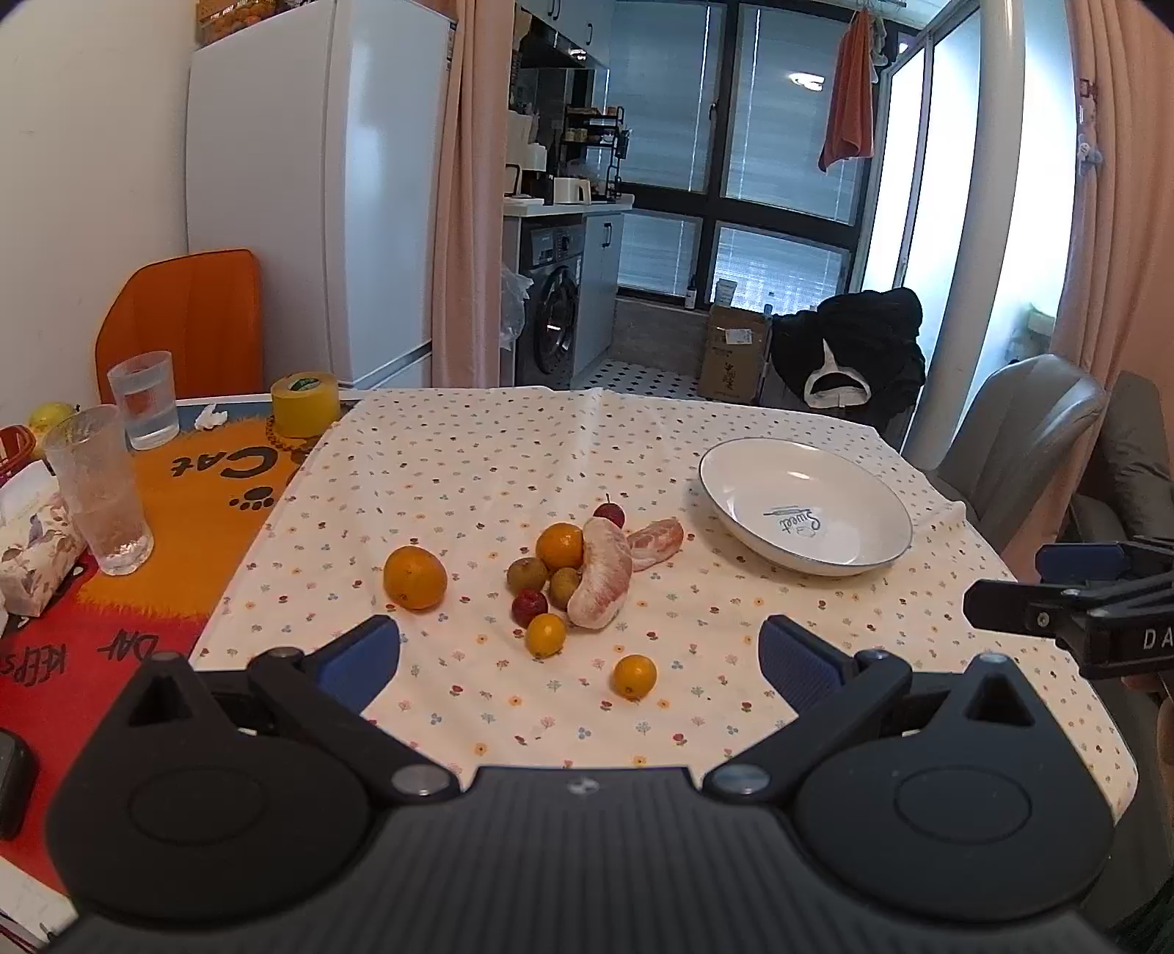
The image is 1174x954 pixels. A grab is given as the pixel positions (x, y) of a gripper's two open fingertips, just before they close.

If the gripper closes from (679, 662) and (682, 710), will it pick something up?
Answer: No

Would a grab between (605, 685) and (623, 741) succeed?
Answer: No

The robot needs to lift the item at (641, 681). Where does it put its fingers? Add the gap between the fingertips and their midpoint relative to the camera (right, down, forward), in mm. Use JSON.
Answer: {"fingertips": [[603, 707], [658, 659]], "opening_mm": 53, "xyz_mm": [30, 115, 314]}

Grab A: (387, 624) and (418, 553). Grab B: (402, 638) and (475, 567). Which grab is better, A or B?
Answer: A

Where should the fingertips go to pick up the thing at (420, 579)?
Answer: [[379, 577], [459, 598]]

